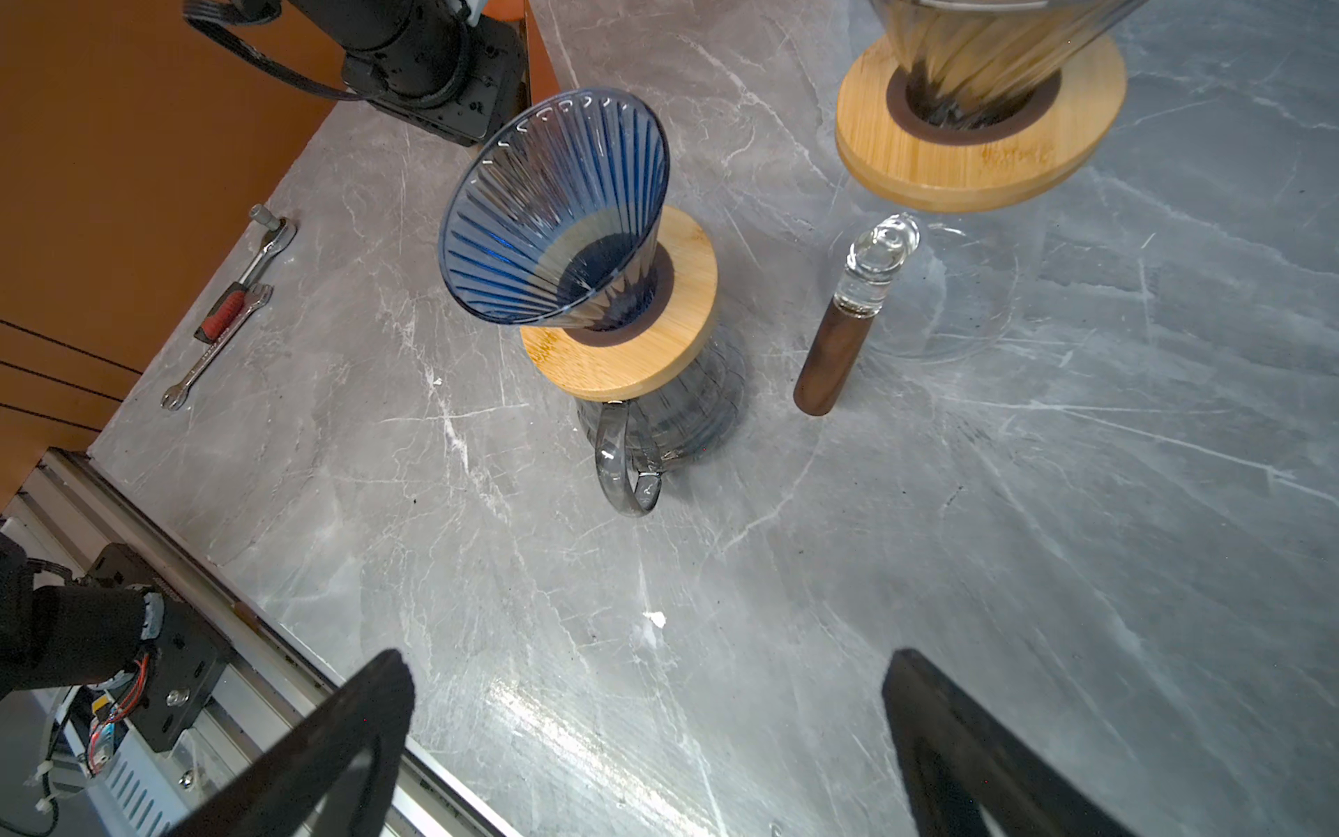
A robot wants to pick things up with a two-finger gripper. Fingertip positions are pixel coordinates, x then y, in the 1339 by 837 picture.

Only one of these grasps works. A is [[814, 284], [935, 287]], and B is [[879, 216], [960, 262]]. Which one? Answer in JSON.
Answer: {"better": "A", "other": "slips"}

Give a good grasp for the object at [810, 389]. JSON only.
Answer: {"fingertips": [[816, 289], [899, 338]]}

